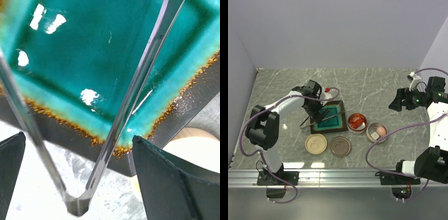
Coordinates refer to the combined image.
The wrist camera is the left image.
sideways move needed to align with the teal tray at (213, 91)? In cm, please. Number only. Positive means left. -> -11.7
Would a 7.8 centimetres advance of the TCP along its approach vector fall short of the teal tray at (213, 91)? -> no
